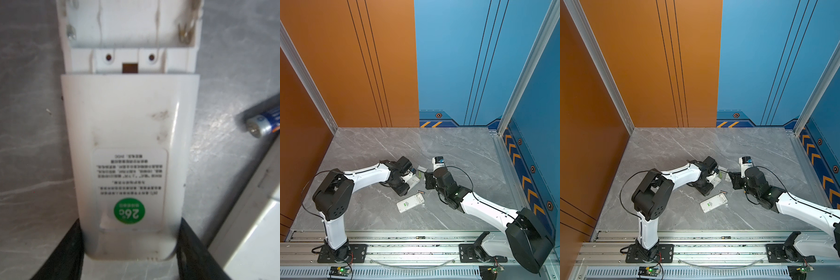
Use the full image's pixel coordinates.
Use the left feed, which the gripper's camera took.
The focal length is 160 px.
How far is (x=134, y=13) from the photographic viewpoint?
0.06 m

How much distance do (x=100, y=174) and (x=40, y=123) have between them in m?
0.04

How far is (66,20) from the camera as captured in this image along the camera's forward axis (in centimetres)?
5.9

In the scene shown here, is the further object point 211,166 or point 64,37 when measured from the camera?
point 211,166

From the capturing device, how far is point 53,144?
0.267 feet

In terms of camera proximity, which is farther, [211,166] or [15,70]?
[211,166]

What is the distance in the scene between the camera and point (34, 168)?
8.5cm

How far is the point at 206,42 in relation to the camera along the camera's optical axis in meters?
0.07

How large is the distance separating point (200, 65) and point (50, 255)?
0.10 m

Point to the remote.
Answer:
(130, 135)

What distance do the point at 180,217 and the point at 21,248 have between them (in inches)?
4.19

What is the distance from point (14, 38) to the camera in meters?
0.07

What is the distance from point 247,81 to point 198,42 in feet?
0.11

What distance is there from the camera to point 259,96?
0.08 meters

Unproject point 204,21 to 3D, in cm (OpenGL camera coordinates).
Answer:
(2.8, 4.8, -6.9)

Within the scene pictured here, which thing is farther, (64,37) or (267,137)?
(267,137)

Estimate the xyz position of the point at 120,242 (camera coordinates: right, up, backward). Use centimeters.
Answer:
(-1.0, -4.9, -8.2)

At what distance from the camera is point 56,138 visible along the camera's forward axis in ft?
0.26
